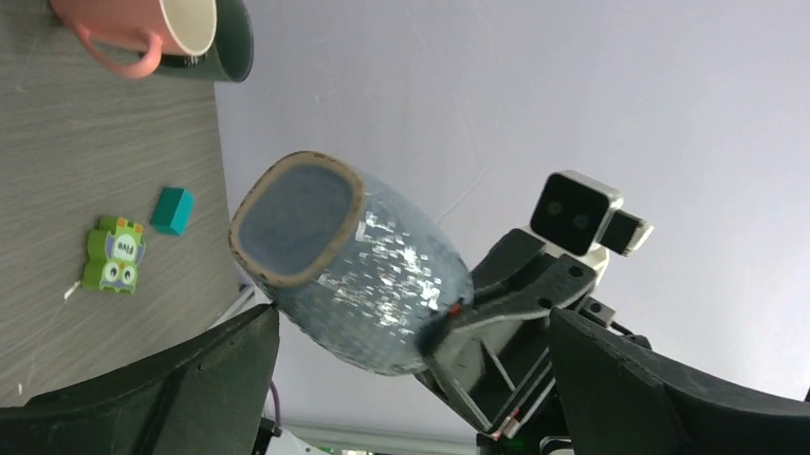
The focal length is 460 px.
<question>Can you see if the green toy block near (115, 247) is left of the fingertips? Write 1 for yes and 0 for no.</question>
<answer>1</answer>
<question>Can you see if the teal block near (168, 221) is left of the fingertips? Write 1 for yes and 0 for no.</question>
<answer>1</answer>
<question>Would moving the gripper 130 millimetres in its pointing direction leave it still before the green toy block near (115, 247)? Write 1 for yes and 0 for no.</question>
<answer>1</answer>
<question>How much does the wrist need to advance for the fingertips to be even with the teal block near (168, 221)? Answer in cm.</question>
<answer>27.0 centimetres.</answer>
